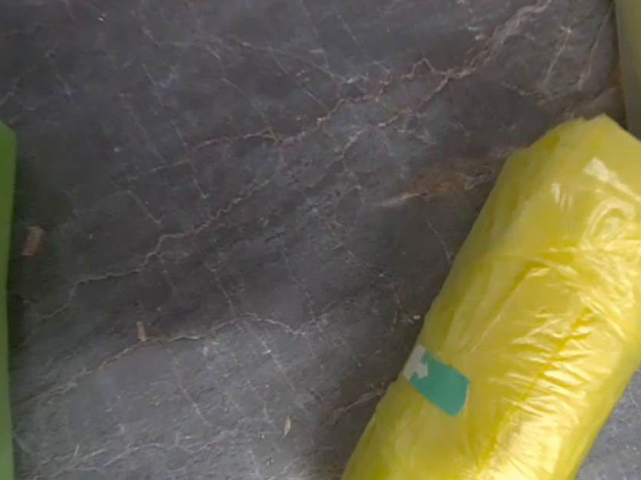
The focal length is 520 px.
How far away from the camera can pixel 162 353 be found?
0.547 feet

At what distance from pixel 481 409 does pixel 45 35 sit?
159mm

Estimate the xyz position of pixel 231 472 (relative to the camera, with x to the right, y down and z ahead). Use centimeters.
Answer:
(-2.8, 7.2, 16.7)

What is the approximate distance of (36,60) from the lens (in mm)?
167

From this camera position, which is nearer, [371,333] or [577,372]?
[577,372]

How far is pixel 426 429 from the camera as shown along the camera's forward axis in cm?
12.9

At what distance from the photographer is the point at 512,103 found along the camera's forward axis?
0.575 ft

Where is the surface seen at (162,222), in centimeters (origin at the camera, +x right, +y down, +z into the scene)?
(-4.8, -0.4, 16.8)

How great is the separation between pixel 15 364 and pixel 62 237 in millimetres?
39

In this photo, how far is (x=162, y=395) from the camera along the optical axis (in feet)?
0.546

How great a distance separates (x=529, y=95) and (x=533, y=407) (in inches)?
4.00

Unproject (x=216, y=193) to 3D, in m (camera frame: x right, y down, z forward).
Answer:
(-0.031, -0.013, 0.169)

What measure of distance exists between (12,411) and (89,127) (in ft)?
0.275

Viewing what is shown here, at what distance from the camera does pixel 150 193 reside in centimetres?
16.8

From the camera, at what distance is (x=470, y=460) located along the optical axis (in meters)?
0.124

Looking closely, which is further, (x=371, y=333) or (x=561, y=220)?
(x=371, y=333)

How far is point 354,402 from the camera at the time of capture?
169 millimetres

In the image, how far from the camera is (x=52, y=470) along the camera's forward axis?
0.164 m

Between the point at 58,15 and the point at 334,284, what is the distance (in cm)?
10.9
